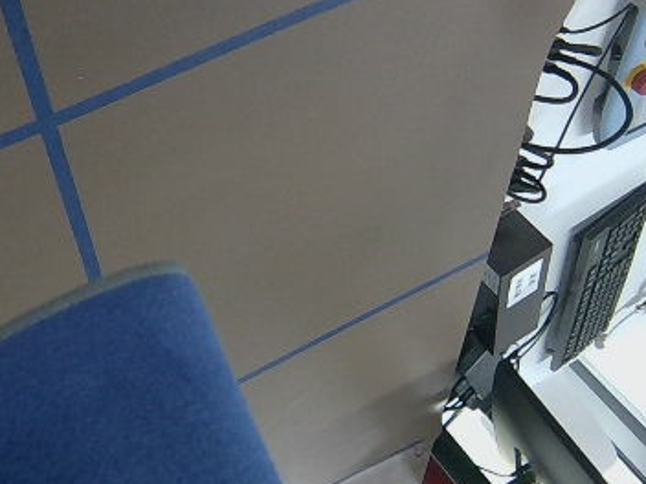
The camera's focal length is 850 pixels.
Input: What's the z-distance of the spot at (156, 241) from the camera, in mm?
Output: Around 587 mm
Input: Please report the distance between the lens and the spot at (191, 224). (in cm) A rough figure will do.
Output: Around 60 cm
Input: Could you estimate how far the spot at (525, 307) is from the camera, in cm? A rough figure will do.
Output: Around 122 cm
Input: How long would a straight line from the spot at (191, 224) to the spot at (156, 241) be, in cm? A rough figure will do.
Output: Around 3 cm
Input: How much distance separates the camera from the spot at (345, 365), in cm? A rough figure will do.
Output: Around 92 cm
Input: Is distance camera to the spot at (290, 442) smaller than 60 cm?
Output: No
